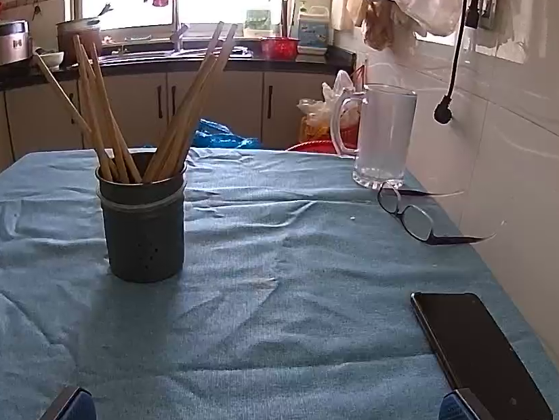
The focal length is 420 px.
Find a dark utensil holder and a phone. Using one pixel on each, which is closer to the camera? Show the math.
Dark utensil holder: at (144, 216), depth ~ 33.7 cm
Phone: at (479, 363), depth ~ 29.7 cm
Compare the depths: 29.7 < 33.7
Answer: phone
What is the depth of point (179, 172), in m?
0.34
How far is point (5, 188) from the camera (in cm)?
55.1
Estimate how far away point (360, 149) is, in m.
0.60
